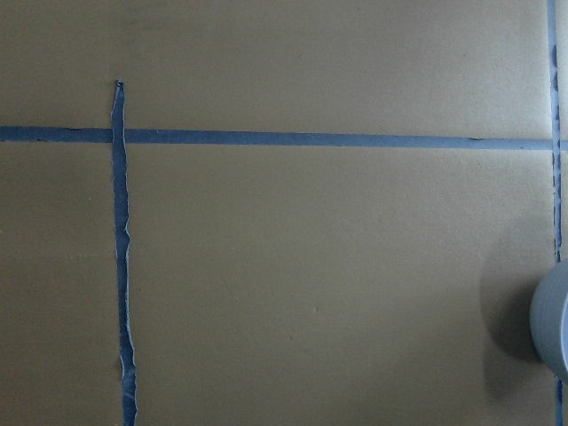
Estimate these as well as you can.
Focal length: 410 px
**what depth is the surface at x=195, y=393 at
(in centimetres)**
About 30 cm.

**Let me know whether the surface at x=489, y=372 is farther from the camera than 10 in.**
Yes.

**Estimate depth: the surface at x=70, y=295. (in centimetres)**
About 27 cm.

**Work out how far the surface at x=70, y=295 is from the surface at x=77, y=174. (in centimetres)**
About 8 cm.

